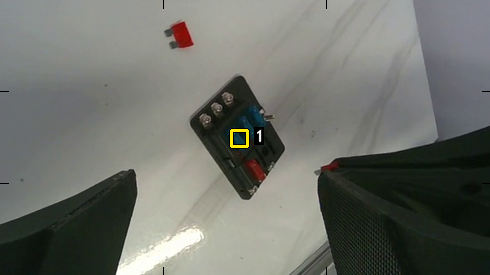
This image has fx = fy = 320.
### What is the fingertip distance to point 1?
around 3.7 inches

